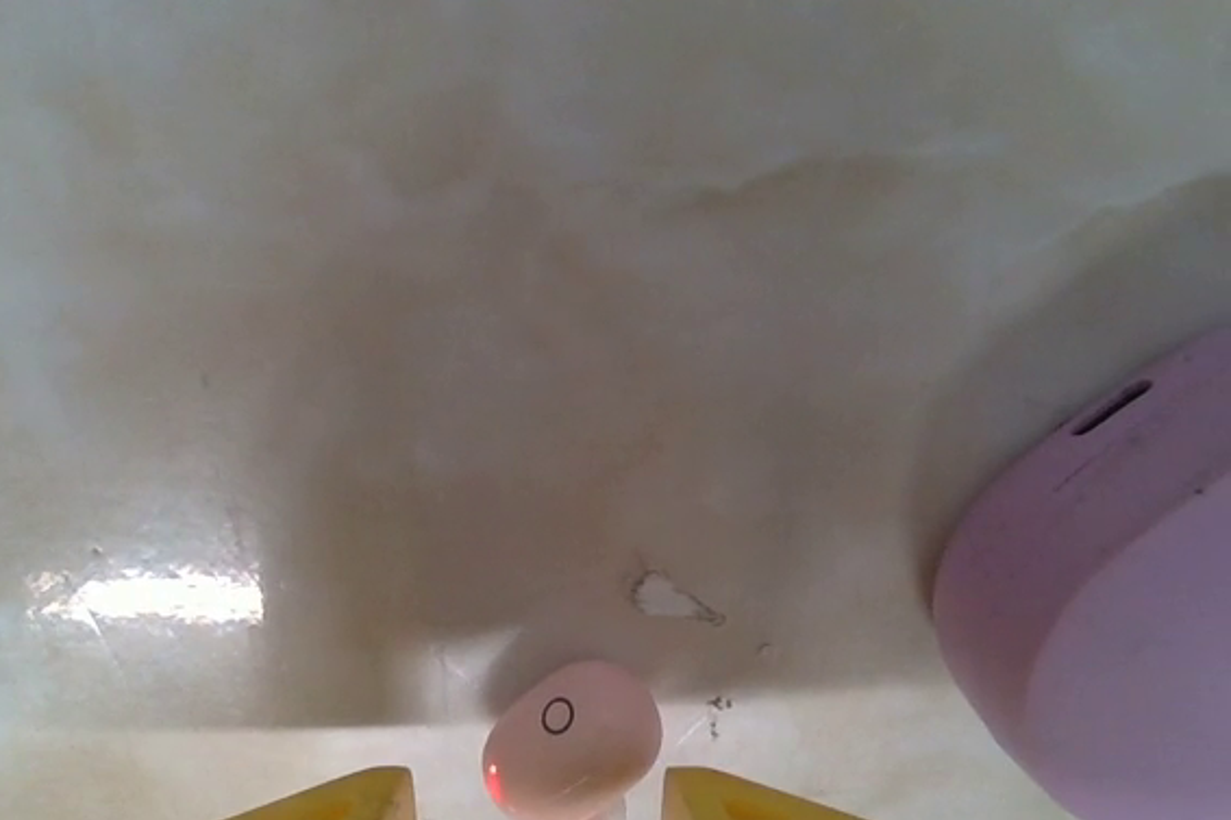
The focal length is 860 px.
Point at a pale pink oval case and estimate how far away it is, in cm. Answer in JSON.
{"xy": [1084, 579], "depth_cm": 7.7}
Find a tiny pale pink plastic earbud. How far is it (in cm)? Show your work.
Pixel: (575, 742)
Edge pixels: (501, 720), (632, 785)
Span in the image = sqrt((632 - 501)^2 + (785 - 720)^2) = 146 px
Real span ≈ 1.7 cm
Distance = focal length * real span / span in the image = 860 * 1.7 / 146 = 10.0 cm
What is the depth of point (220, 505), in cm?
9.2
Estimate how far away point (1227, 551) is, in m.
0.07
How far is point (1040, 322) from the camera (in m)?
0.09
